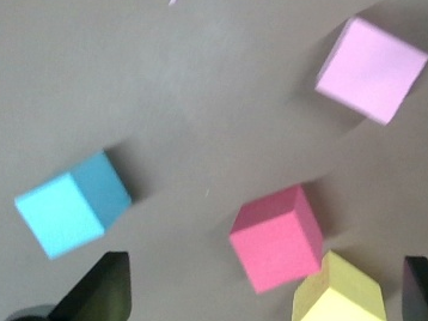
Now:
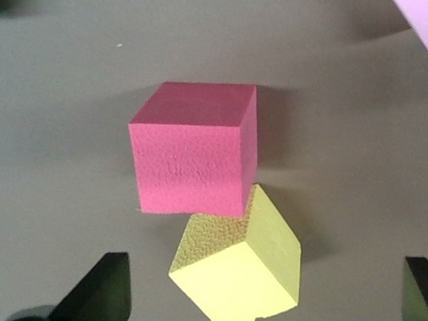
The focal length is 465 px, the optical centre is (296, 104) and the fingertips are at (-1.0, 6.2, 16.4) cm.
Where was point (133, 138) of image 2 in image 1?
[234, 243]
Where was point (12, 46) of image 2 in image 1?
[146, 218]
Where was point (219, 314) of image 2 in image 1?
out of view
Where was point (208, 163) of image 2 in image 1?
[284, 242]
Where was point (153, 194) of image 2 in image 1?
[259, 277]
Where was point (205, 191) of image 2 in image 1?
[288, 261]
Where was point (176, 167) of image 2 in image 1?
[266, 252]
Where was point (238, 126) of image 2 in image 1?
[293, 210]
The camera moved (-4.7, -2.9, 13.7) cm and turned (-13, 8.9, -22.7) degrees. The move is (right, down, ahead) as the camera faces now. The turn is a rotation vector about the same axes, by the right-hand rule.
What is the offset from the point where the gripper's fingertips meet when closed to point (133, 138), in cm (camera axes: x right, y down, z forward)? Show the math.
In image 1: (234, 243)
Lens distortion: small
Corrected for the turn = (234, 243) rotated by (13, -8.9, 22.7) degrees = (134, 91)
Parallax in y = 91 - 138 = -47 px
Pixels from centre = 91 - 104 = -13 px
Depth = (focal length * move down - pixels from centre * move ahead) / parallax = (465 * (-2.9) - (-13) * 13.7) / (-47) = (-1348.5 - (-178.1)) / (-47) = -1170.4 / (-47) = 24.9 cm
Right of the camera = (x - centre x) * depth / focal length = (133 - 296) * 24.9 / 465 = -8.7 cm
Down from the camera = (y - centre y) * depth / focal length = (138 - 104) * 24.9 / 465 = 1.8 cm
From the fingertips = (right, down, depth) - fingertips = (-8.7, 1.8, 24.9) - (-1.0, 6.2, 16.4) = (-7.7, -4.4, 8.5) cm
Is that point where the fingertips would close? no
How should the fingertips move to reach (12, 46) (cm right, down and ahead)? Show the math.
In image 1: (146, 218)
Lens distortion: small
Corrected for the turn = (146, 218) rotated by (13, -8.9, 22.7) degrees = (52, 32)
Parallax in x = 52 - 12 = 40 px
Pixels from centre = 52 - 296 = -244 px
Depth = (focal length * move right - pixels from centre * move ahead) / parallax = (465 * (-4.7) - (-244) * 13.7) / 40 = (-2185.5 - (-3342.8)) / 40 = 1157.3 / 40 = 28.9 cm
Right of the camera: about -17.9 cm
Down from the camera: about -3.6 cm
From the fingertips = (right, down, depth) - fingertips = (-17.9, -3.6, 28.9) - (-1.0, 6.2, 16.4) = (-16.9, -9.8, 12.5) cm
Is that point where the fingertips would close? no
